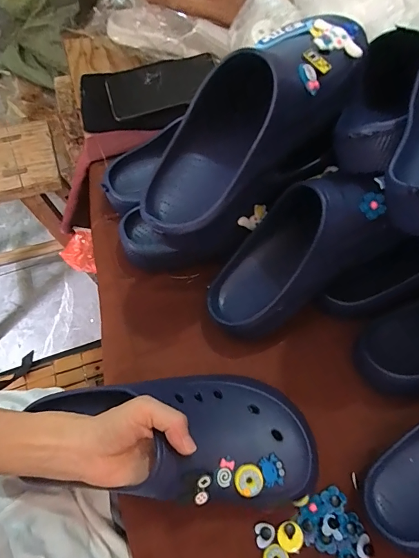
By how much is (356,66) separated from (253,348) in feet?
1.013

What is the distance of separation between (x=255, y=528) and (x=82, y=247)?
26.20 inches

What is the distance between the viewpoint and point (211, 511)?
14.72 inches

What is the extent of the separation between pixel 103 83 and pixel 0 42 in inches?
69.95

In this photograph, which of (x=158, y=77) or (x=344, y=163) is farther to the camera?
(x=158, y=77)

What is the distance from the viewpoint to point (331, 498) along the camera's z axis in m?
0.383

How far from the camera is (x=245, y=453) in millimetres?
335

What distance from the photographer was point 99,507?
40.8 centimetres

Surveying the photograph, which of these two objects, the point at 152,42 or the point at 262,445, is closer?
the point at 262,445

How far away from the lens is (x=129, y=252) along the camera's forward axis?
1.525ft

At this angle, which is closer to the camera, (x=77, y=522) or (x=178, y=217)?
(x=178, y=217)

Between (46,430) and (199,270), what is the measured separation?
24.8 centimetres

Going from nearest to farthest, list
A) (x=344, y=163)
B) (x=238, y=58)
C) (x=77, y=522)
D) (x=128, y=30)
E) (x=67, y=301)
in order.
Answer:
(x=238, y=58), (x=344, y=163), (x=77, y=522), (x=128, y=30), (x=67, y=301)

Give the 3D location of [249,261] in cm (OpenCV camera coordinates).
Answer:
(4.7, -2.0, 44.1)

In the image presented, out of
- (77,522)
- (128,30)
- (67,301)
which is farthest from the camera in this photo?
(67,301)

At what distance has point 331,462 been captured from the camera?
0.407 metres

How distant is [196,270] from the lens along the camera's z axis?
19.03 inches

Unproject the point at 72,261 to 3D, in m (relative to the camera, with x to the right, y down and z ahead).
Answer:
(-0.313, -0.041, 0.871)

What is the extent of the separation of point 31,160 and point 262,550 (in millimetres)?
733

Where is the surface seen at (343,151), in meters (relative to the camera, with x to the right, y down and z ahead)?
(0.122, -0.116, 0.346)

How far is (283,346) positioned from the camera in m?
0.453

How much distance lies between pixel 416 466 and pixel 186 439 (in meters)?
0.236

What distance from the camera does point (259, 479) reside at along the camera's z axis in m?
0.327
